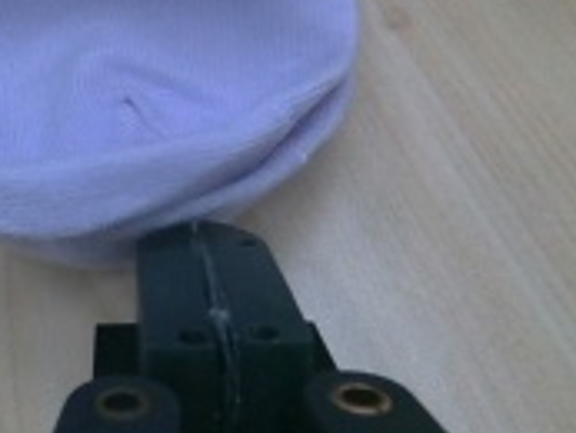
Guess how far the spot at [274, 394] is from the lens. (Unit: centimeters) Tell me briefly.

It's roughly 7.4 cm from the lens.

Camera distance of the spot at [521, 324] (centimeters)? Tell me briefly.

That's 12.0 cm.

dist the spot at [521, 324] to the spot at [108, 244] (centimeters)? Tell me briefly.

Best guess: 6.5 cm.

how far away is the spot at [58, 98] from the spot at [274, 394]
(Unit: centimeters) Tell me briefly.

Best guess: 5.7 cm.

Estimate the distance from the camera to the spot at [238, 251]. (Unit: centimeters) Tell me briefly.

It's roughly 9.0 cm from the lens.

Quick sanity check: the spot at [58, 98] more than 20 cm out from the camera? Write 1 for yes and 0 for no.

0

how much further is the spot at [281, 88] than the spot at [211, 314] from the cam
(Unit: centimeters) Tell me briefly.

by 2.9 cm

